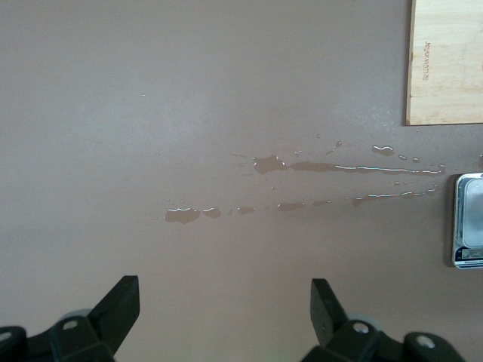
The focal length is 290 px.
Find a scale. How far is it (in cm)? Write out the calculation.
Pixel: (469, 195)
Edges: (467, 174), (467, 268)
Size in pixels = 268 − 174 = 94 px
Physical size ≈ 20.2 cm
Distance from the camera = focal length × physical size / size in pixels = 290 × 20.2 / 94 = 62.3 cm
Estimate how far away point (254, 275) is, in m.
0.643
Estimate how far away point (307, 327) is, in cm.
66.0
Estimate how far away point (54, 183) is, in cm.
61.4
